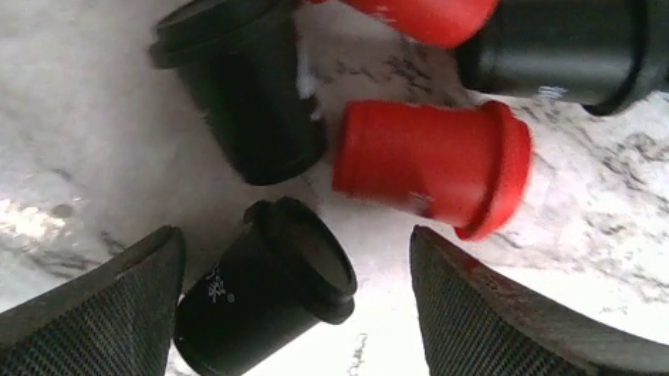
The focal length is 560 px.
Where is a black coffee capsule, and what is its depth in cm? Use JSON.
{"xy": [281, 280], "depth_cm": 12.0}
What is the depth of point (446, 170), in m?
0.130
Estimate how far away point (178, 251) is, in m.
0.143
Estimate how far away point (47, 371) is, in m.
0.070
